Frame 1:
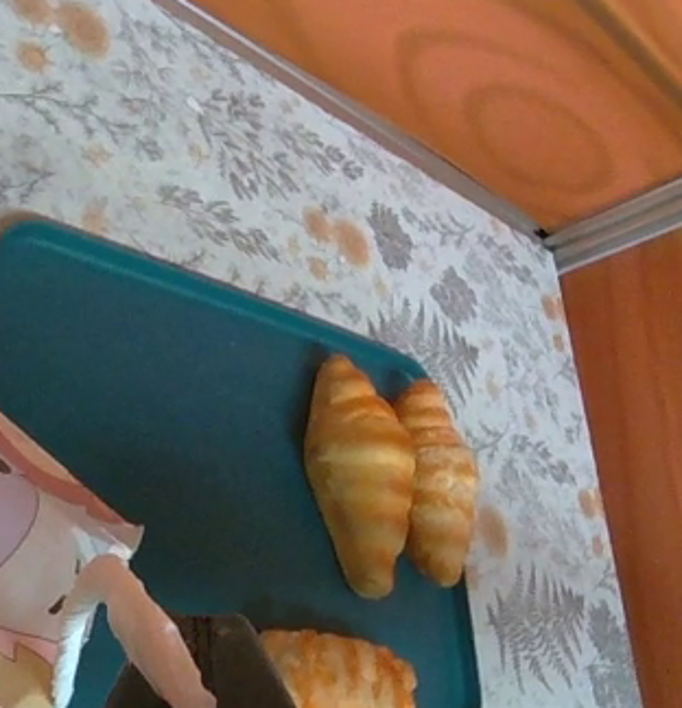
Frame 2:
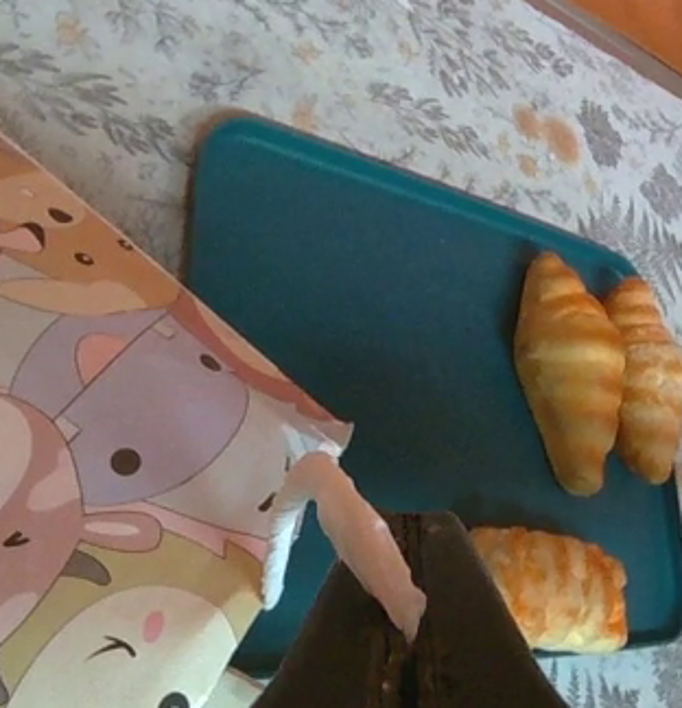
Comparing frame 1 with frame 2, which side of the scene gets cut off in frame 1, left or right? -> left
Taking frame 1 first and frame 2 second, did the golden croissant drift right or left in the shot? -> right
